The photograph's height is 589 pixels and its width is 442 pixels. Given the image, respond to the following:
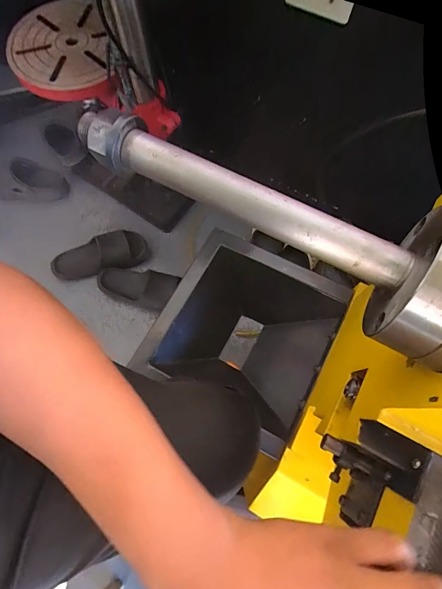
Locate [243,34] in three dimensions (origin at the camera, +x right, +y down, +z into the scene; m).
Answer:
(0.047, -0.550, 0.697)

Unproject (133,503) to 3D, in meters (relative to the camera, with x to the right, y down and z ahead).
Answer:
(-0.049, 0.119, 0.187)

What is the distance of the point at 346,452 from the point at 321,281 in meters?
0.301

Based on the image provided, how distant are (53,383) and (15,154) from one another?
1065 mm

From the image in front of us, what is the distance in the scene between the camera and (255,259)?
57.3cm

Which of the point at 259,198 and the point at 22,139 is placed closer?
the point at 259,198

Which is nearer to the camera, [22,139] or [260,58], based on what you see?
[260,58]

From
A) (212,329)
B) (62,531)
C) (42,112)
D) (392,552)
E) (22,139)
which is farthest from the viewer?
(42,112)

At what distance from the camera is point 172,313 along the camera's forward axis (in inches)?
21.48

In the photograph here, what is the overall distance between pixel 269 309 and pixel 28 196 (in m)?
0.855

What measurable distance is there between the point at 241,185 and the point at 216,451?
26.5 centimetres

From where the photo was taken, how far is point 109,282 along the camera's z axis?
93.1cm

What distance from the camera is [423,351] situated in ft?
0.614

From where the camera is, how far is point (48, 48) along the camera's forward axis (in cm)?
69.6

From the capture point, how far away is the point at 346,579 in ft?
0.602

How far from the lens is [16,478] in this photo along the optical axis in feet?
0.967

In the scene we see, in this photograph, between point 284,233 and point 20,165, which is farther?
point 20,165

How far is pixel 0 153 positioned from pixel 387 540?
1.262 m

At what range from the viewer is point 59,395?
7.64 inches

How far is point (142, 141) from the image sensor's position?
227 millimetres

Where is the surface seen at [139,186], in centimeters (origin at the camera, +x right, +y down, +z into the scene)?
(-22.7, -30.2, 92.7)

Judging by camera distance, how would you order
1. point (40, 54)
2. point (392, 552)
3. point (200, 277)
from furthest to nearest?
point (40, 54)
point (200, 277)
point (392, 552)

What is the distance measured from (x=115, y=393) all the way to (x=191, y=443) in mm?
159
